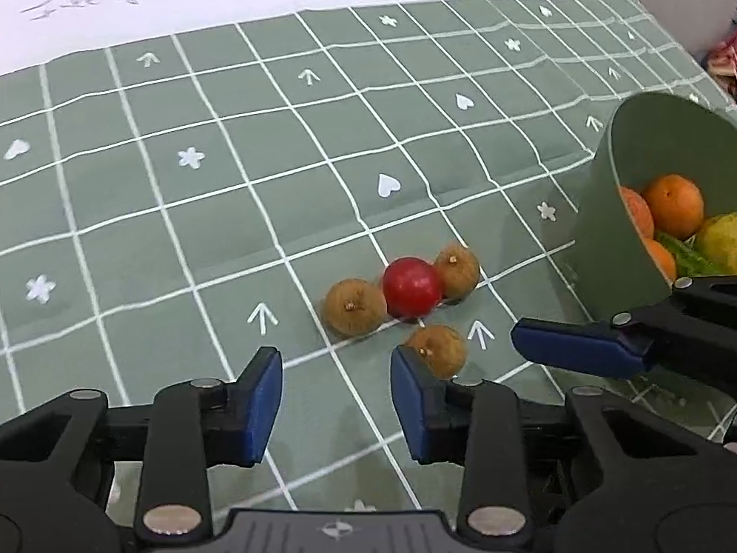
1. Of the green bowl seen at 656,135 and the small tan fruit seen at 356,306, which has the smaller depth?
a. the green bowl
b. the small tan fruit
b.
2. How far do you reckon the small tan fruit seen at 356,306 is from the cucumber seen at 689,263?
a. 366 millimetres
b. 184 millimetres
b.
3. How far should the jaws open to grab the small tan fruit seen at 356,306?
28 millimetres.
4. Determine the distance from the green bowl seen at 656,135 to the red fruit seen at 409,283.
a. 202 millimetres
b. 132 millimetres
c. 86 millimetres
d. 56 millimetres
a.
